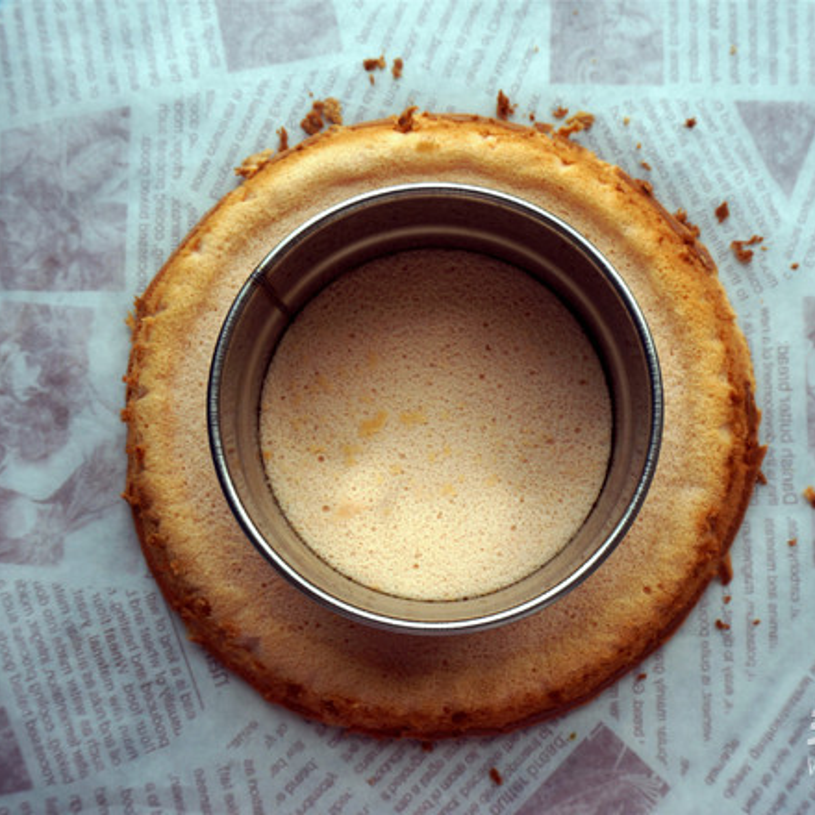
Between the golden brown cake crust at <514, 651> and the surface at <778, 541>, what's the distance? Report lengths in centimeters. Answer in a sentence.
A string stretched from the golden brown cake crust at <514, 651> to the surface at <778, 541> would measure 9.5 centimeters.
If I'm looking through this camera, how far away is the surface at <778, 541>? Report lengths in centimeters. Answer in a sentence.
The camera is separated from the surface at <778, 541> by 39.2 centimeters.
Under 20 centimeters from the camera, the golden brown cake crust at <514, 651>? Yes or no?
No.
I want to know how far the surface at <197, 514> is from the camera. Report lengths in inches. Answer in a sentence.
Measured from the camera, the surface at <197, 514> is 14.8 inches away.
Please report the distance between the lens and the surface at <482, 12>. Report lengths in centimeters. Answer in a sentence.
The camera sees the surface at <482, 12> at a depth of 40.0 centimeters.
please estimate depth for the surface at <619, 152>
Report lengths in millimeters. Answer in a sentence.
The distance from the camera to the surface at <619, 152> is 399 millimeters.
